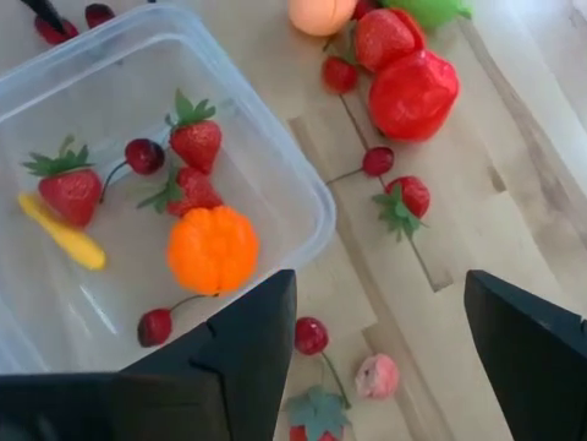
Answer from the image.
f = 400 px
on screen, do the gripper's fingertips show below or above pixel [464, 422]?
above

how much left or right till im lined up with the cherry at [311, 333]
0.037 m to the left

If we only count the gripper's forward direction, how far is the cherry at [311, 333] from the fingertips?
approximately 0.106 m

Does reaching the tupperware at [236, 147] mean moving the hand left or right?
left

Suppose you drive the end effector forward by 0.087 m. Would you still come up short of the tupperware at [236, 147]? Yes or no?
yes

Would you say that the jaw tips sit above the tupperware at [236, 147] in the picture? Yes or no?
no

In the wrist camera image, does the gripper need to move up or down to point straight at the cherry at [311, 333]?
down

